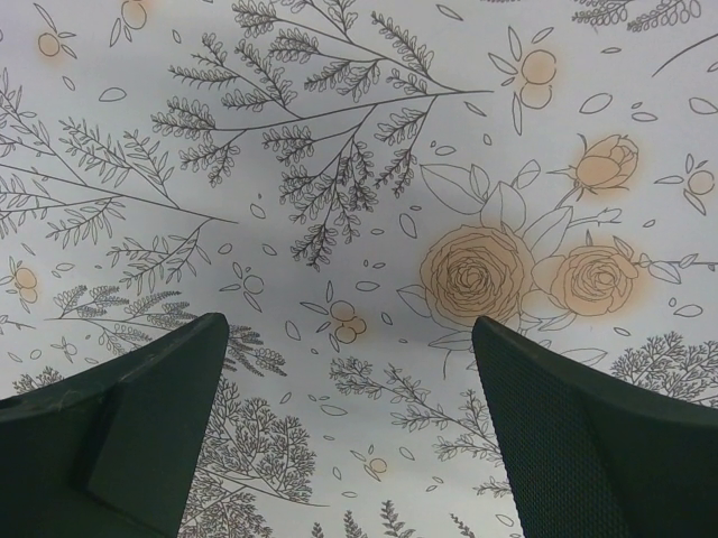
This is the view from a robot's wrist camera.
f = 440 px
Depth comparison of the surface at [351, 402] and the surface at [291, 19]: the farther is the surface at [351, 402].
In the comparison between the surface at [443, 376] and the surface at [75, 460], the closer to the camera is the surface at [75, 460].
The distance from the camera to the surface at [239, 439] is 0.20 m.
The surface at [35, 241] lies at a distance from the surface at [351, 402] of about 0.15 m.
